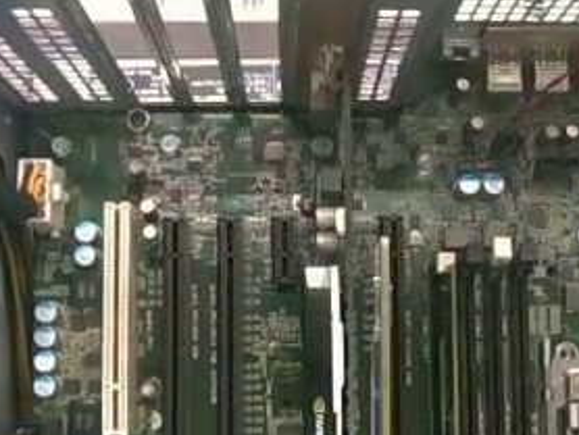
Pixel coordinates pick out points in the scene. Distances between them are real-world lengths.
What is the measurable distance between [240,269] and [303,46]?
0.309ft

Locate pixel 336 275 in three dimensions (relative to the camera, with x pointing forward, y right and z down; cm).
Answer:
(24.7, 1.4, 1.8)

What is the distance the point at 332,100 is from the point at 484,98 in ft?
0.245

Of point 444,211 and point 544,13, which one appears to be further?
point 444,211

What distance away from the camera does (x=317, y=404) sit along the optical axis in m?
0.240

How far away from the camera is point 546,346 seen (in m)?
0.305

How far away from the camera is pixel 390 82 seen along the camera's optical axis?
0.294m

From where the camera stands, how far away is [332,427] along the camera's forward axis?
0.781ft

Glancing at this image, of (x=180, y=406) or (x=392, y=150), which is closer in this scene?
(x=180, y=406)

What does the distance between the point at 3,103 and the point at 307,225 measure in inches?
4.69

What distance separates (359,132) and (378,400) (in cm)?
10.4

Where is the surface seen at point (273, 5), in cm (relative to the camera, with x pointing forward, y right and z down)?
(23.5, -0.4, -5.8)

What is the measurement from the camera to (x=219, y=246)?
1.021 ft

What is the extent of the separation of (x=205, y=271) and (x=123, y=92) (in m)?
0.072

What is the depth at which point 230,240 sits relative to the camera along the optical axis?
313 mm

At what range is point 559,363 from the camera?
30.8cm

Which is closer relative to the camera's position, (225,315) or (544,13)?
(544,13)

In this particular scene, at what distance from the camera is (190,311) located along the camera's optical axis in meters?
0.310

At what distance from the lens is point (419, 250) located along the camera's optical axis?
1.039 ft

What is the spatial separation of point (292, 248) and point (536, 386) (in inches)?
4.21

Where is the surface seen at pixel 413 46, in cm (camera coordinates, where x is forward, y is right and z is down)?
(26.0, 3.9, -5.3)
